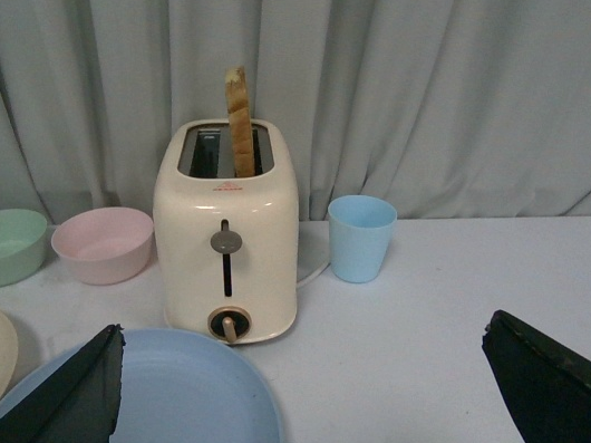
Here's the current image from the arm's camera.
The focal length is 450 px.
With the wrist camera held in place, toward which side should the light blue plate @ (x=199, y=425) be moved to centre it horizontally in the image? right
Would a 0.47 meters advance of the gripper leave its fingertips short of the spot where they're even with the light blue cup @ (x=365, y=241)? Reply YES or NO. NO
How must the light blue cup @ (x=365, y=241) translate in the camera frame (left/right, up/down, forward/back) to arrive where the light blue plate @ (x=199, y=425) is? left by 0.166 meters, down by 0.146 meters, back by 0.122 meters
